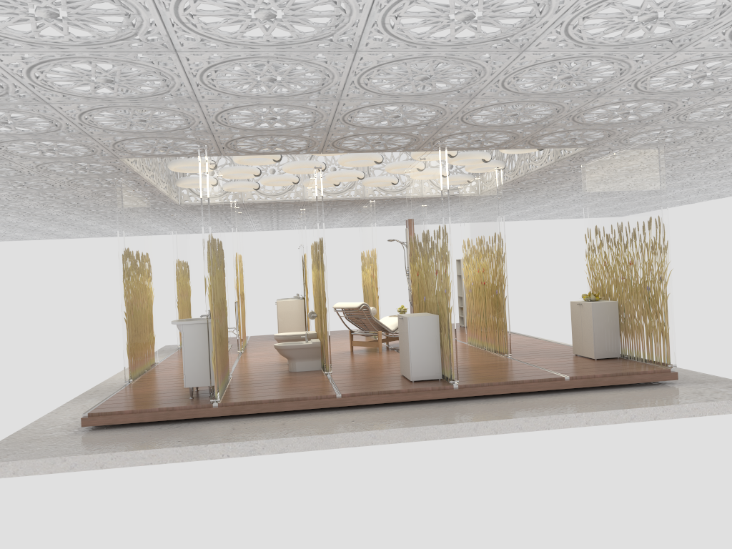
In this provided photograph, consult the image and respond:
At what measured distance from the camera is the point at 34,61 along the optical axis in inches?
172

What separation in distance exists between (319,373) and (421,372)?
1.59m

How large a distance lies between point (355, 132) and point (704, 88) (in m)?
3.45

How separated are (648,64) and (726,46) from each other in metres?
0.55

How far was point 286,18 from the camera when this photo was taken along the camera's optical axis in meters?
3.86

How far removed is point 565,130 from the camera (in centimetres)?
742

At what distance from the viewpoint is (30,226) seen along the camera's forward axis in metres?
15.0

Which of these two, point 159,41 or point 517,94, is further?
point 517,94

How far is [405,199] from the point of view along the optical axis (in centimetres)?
1351

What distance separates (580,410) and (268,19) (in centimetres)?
441

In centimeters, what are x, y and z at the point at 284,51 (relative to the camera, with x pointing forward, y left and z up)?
(442, 57, 155)

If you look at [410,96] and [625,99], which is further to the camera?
[625,99]

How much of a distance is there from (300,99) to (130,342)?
422 cm

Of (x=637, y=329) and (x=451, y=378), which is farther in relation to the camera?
(x=637, y=329)

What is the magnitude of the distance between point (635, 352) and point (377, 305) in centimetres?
513

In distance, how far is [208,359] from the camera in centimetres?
673

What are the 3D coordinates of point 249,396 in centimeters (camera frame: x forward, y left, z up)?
(670, 124, -129)

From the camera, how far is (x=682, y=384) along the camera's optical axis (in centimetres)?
702

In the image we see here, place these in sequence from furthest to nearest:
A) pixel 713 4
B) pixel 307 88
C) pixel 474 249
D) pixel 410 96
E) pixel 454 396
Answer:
pixel 474 249
pixel 454 396
pixel 410 96
pixel 307 88
pixel 713 4

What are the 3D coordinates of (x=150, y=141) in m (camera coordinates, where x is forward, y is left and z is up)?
(7.01, 2.38, 1.47)

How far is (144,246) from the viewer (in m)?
9.23

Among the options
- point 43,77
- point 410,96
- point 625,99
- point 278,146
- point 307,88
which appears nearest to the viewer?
point 43,77

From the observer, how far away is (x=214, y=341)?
6556 mm
